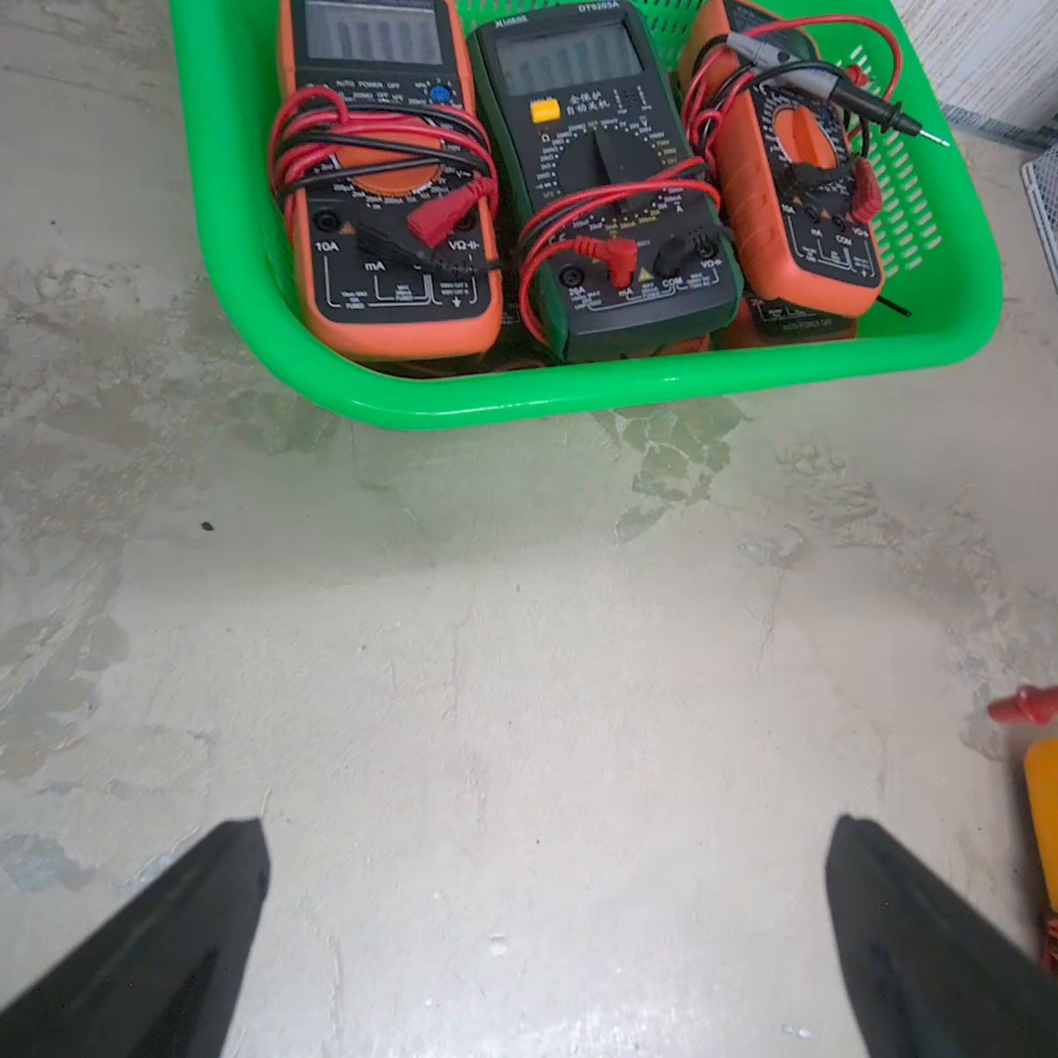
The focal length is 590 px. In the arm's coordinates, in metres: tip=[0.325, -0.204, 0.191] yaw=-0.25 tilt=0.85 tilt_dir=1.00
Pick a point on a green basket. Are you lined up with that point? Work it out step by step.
Green basket: pixel (933, 226)
Where the gripper would land if lowered vertically: (421, 778)
Offset right in the image ~ 0.246 m
Offset up in the image ~ 0.259 m
Image right, in the arm's axes = (cos(yaw), sin(yaw)) = (cos(-0.25), sin(-0.25)) = (0.969, -0.247)
Image up, in the arm's axes = (-sin(yaw), cos(yaw)) = (0.247, 0.969)
Move = offset right * image right + offset up * image up = 0.246 * (0.969, -0.247) + 0.259 * (0.247, 0.969) = (0.302, 0.190) m
New position = tip + move = (0.325, -0.204) + (0.302, 0.190) = (0.627, -0.014) m
Length of the move = sqrt(0.302**2 + 0.190**2) = 0.357 m
Lined up (within 0.02 m)? 0.357 >= 0.02, so no
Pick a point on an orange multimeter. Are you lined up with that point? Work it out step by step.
Orange multimeter: pixel (380, 145)
Where the gripper would land if lowered vertically: (421, 778)
Offset right in the image ~ -0.040 m
Offset up in the image ~ 0.210 m
Image right, in the arm's axes = (cos(yaw), sin(yaw)) = (cos(-0.25), sin(-0.25)) = (0.969, -0.247)
Image up, in the arm's axes = (-sin(yaw), cos(yaw)) = (0.247, 0.969)
Move = offset right * image right + offset up * image up = -0.040 * (0.969, -0.247) + 0.210 * (0.247, 0.969) = (0.013, 0.213) m
New position = tip + move = (0.325, -0.204) + (0.013, 0.213) = (0.338, 0.009) m
Length of the move = sqrt(0.013**2 + 0.213**2) = 0.213 m
Lined up (within 0.02 m)? 0.213 >= 0.02, so no
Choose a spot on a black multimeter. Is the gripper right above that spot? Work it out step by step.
Black multimeter: pixel (574, 100)
Where the gripper would land if lowered vertically: (421, 778)
Offset right in the image ~ 0.035 m
Offset up in the image ~ 0.254 m
Image right, in the arm's axes = (cos(yaw), sin(yaw)) = (cos(-0.25), sin(-0.25)) = (0.969, -0.247)
Image up, in the arm's axes = (-sin(yaw), cos(yaw)) = (0.247, 0.969)
Move = offset right * image right + offset up * image up = 0.035 * (0.969, -0.247) + 0.254 * (0.247, 0.969) = (0.097, 0.237) m
New position = tip + move = (0.325, -0.204) + (0.097, 0.237) = (0.422, 0.033) m
Length of the move = sqrt(0.097**2 + 0.237**2) = 0.256 m
Lined up (within 0.02 m)? 0.256 >= 0.02, so no
